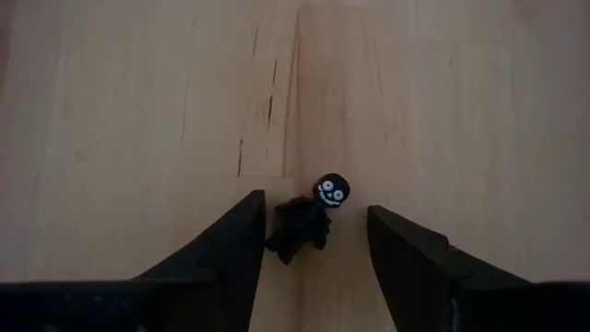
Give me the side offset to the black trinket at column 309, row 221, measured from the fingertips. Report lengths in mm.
left: 6 millimetres
